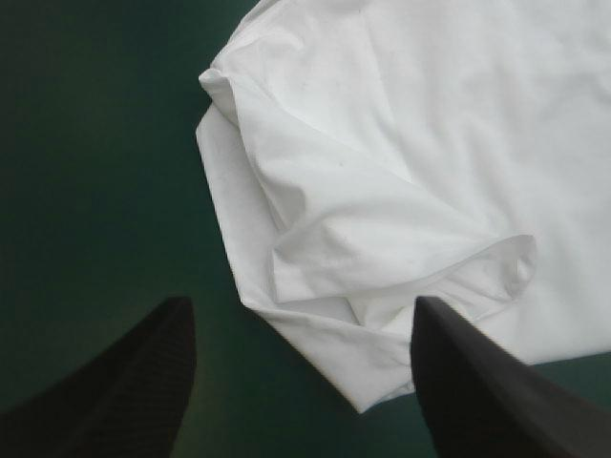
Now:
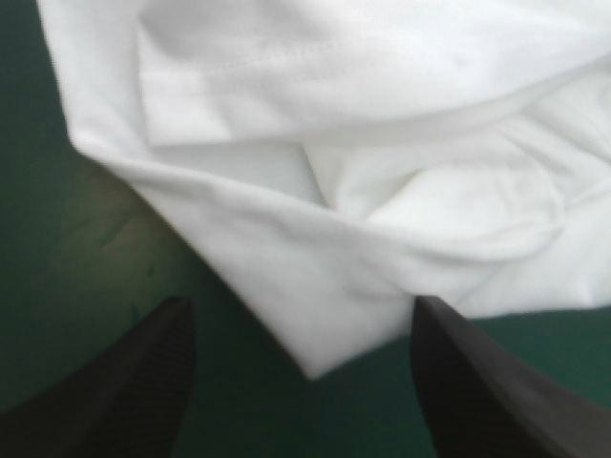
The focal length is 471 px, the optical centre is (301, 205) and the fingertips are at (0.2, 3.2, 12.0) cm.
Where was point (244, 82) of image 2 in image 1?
[320, 273]
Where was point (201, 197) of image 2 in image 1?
[303, 324]
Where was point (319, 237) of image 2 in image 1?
[358, 339]
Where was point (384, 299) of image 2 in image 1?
[391, 367]
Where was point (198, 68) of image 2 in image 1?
[298, 267]
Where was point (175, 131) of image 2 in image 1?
[289, 294]
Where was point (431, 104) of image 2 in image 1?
[400, 280]
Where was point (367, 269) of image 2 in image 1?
[382, 353]
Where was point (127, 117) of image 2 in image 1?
[264, 290]
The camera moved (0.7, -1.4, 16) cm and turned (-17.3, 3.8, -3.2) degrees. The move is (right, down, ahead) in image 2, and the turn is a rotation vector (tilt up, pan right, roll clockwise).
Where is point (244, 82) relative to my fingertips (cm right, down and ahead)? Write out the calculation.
Match in image 1: (320, 273)
Lens distortion: small
With the camera's turn undone = (320, 273) rotated by (17.3, -3.8, 3.2) degrees = (289, 130)
Parallax in y = 130 - 82 = 48 px
Pixels from centre = 130 - 205 = -75 px
Depth = (focal length · move down - pixels from centre · move ahead) / parallax = (471 · (-1.4) - (-75) · 16) / 48 = (-659.4 - (-1200)) / 48 = 540.6 / 48 = 11.3 cm
Right of the camera = (x - centre x) · depth / focal length = (244 - 301) · 11.3 / 471 = -1.4 cm
Down from the camera = (y - centre y) · depth / focal length = (82 - 205) · 11.3 / 471 = -3.0 cm
From the fingertips = (right, down, depth) - fingertips = (-1.4, -3.0, 11.3) - (0.2, 3.2, 12.0) = (-1.6, -6.2, -0.7) cm
Is that point where the fingertips would close? no
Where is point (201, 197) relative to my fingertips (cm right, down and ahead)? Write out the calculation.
Match in image 1: (303, 324)
Lens distortion: small
With the camera's turn undone = (303, 324) rotated by (17.3, -3.8, 3.2) degrees = (269, 179)
Parallax in x = 269 - 201 = 68 px
Pixels from centre = 269 - 301 = -32 px
Depth = (focal length · move right - pixels from centre · move ahead) / parallax = (471 · 0.7 - (-32) · 16) / 68 = (329.7 - (-512)) / 68 = 841.7 / 68 = 12.4 cm
Right of the camera = (x - centre x) · depth / focal length = (201 - 301) · 12.4 / 471 = -2.6 cm
Down from the camera = (y - centre y) · depth / focal length = (197 - 205) · 12.4 / 471 = -0.2 cm
From the fingertips = (right, down, depth) - fingertips = (-2.6, -0.2, 12.4) - (0.2, 3.2, 12.0) = (-2.8, -3.4, 0.4) cm
Is that point where the fingertips would close? no
